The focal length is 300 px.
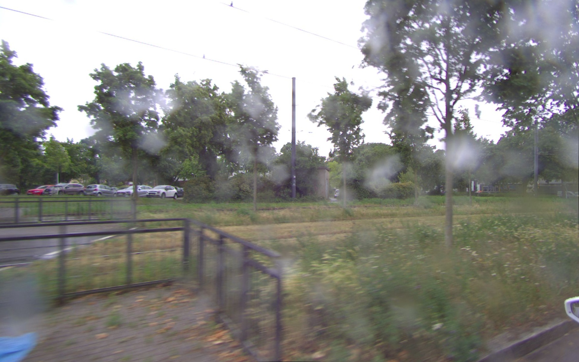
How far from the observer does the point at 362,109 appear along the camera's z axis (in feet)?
18.5

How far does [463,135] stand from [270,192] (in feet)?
52.1

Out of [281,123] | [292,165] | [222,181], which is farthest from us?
[292,165]

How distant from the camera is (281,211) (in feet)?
42.4

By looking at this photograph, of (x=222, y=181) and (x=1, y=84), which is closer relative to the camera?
(x=1, y=84)

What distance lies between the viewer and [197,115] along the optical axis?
71.6 ft

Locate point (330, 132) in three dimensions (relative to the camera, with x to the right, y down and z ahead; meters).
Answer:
(2.04, -2.58, 15.83)

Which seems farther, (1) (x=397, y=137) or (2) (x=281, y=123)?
(2) (x=281, y=123)

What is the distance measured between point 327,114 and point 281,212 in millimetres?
7577

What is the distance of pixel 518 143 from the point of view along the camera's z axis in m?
50.4

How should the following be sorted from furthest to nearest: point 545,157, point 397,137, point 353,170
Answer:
1. point 545,157
2. point 353,170
3. point 397,137

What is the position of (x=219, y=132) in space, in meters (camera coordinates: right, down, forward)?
(-6.02, -4.02, 24.69)

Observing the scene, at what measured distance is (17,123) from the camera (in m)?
17.0

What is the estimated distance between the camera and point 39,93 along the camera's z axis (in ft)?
64.8

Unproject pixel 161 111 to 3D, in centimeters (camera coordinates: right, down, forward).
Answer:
(-964, -511, 2199)

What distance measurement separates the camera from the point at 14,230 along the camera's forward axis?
881 centimetres

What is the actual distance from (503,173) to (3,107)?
64.6 meters

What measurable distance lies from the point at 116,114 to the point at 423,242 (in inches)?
806

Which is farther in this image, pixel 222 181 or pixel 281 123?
pixel 222 181

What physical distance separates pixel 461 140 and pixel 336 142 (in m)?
11.3

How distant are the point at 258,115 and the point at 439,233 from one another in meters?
10.2

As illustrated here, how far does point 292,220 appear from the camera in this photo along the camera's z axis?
39.9ft

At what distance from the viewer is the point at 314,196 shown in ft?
94.5
